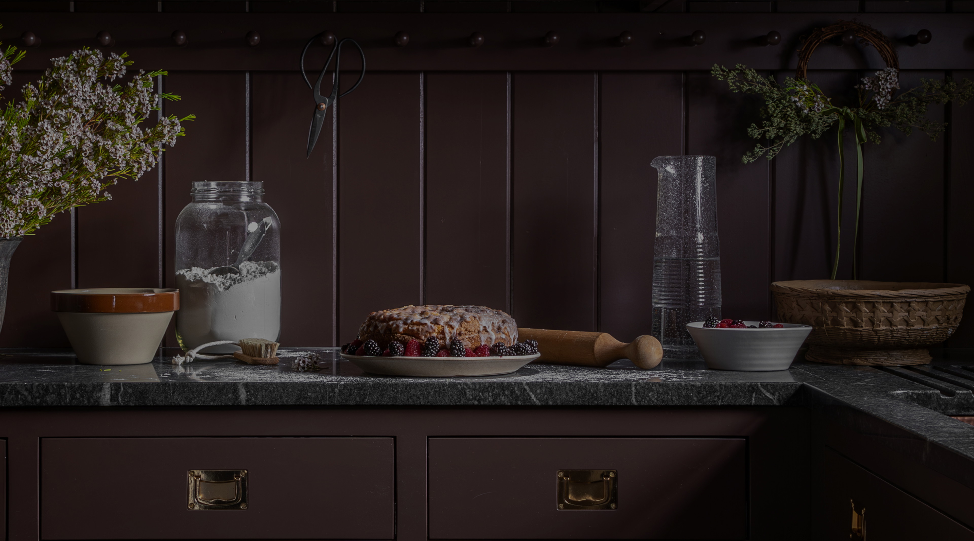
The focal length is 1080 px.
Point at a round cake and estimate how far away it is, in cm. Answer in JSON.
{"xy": [440, 326], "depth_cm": 142.5}
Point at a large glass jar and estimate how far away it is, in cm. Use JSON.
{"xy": [228, 266], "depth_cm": 160.7}
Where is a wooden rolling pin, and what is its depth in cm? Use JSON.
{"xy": [591, 348], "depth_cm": 149.0}
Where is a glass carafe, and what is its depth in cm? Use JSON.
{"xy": [684, 251], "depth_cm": 160.3}
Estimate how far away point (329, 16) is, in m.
1.746
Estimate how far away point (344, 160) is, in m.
1.763
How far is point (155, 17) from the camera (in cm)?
173.5
